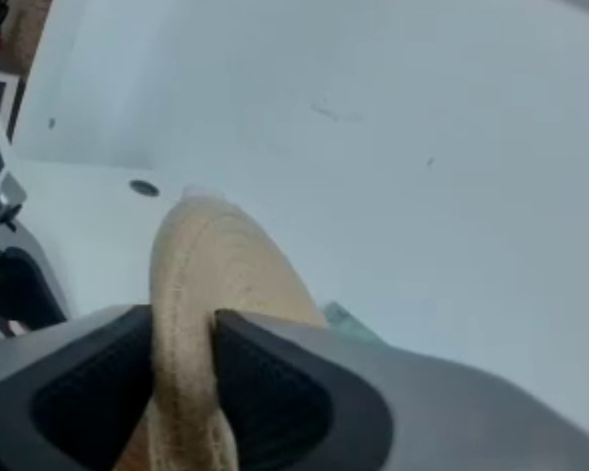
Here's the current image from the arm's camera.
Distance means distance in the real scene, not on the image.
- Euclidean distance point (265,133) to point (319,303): 0.308 m
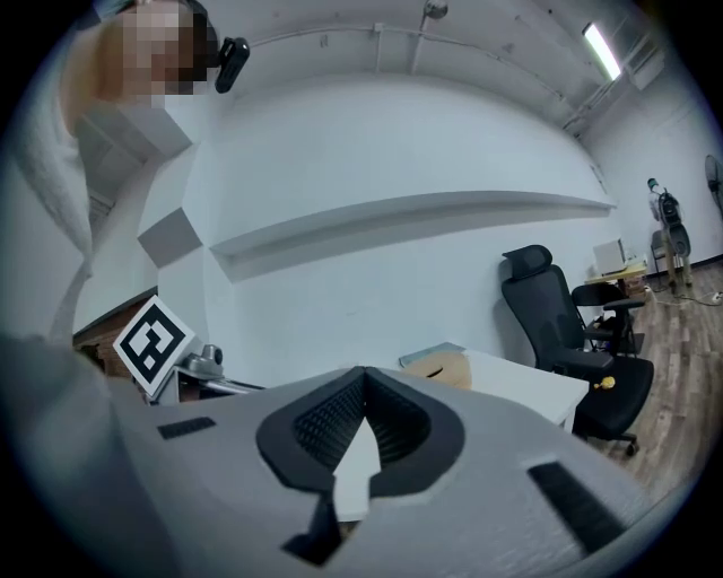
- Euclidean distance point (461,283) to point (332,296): 0.664 m
